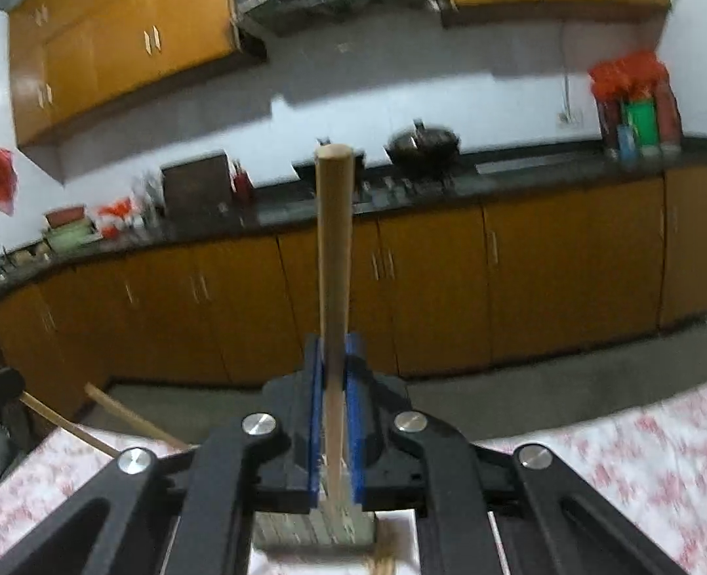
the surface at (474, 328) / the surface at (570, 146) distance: 1.06 metres.
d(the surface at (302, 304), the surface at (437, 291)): 0.53 metres.
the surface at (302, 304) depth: 1.58 metres.
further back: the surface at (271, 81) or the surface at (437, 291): The surface at (271, 81).
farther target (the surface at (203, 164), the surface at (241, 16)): The surface at (203, 164).
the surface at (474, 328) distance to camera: 1.53 metres.
